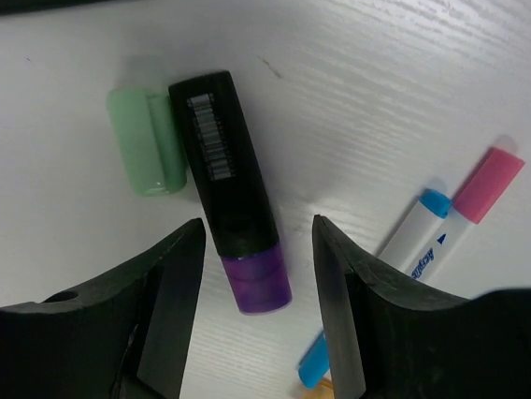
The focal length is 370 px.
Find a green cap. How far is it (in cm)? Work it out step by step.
Position in the image: (141, 115)
Edge pixels: (134, 88), (161, 195)
Apparent size = √((161 - 134)² + (195 - 88)²) = 110 px
Actual size ≈ 4.1 cm
Distance = focal length × actual size / apparent size = 370 × 4.1 / 110 = 13.8 cm
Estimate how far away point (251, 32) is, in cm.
13.1
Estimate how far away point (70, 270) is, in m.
0.180
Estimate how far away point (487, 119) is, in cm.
14.0
